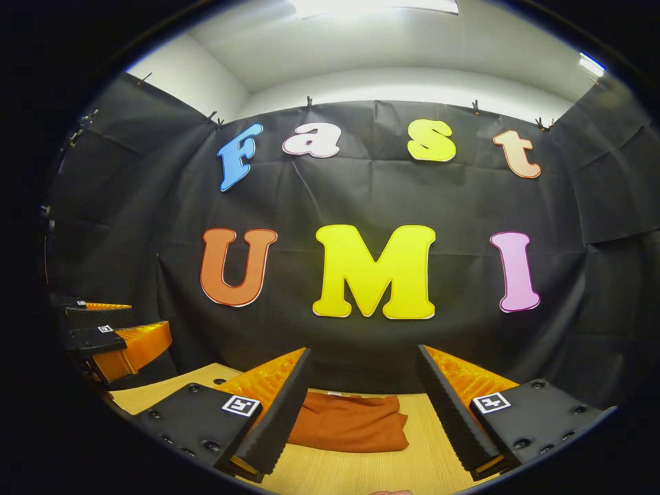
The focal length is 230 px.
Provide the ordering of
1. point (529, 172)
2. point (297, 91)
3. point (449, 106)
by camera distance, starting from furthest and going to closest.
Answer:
point (297, 91), point (449, 106), point (529, 172)

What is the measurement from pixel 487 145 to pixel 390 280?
75.9cm

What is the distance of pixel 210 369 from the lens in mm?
680

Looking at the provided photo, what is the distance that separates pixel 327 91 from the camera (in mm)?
883

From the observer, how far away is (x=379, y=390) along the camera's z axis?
579mm

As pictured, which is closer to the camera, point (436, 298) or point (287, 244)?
point (436, 298)

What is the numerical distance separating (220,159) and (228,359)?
928mm

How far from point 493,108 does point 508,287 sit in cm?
100.9

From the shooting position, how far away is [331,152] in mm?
764

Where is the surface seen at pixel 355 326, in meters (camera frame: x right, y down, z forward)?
(0.069, 0.257, 0.595)

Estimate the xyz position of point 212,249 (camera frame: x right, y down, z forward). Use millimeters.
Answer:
(-431, 7, 726)

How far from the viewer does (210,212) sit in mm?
766

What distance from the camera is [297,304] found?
648 mm

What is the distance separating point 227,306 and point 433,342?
0.675 metres

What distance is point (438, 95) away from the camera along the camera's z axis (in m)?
0.763

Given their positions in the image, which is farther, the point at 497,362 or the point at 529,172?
the point at 529,172

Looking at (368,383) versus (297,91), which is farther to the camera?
(297,91)

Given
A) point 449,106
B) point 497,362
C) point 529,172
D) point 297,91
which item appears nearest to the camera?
point 497,362

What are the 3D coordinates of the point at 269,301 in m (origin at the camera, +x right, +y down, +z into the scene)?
(-0.195, 0.190, 0.665)

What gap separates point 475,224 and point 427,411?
712 millimetres

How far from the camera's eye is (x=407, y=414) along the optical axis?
45.2 cm

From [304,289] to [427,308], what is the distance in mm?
370

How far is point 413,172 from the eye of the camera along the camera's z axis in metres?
0.697
